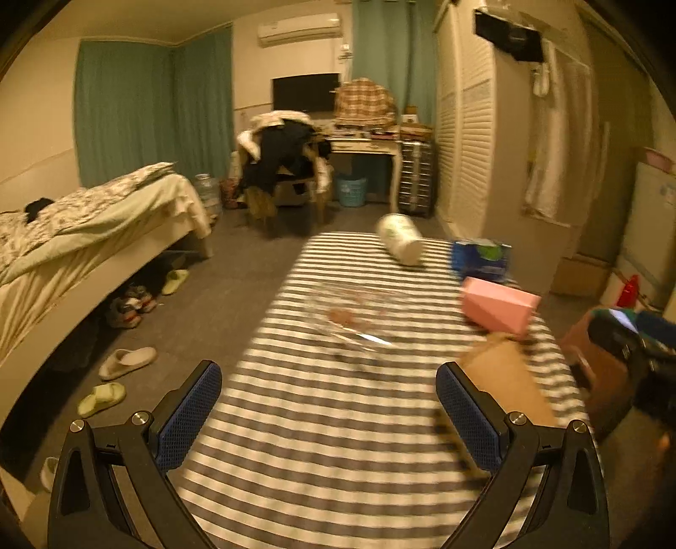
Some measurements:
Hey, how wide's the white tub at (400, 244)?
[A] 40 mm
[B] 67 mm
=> [B]
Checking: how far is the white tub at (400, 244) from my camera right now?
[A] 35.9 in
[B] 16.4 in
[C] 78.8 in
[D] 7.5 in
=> [B]
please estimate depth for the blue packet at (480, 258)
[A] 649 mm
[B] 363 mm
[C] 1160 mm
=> [B]
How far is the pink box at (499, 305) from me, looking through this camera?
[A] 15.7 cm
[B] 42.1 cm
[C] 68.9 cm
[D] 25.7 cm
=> [D]
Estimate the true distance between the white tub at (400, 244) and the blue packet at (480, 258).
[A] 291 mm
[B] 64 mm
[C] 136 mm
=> [C]
